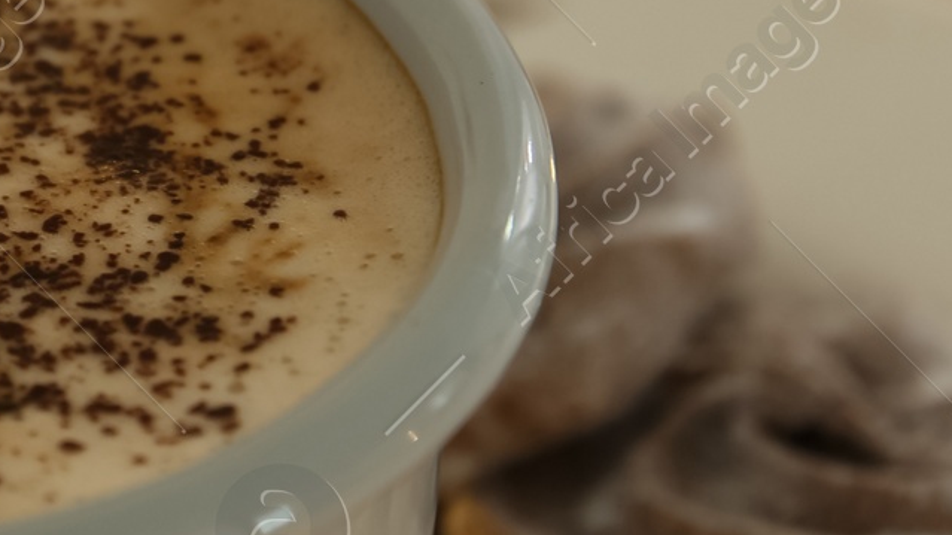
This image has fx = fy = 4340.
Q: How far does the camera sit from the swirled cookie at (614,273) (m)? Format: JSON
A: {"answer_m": 0.298}
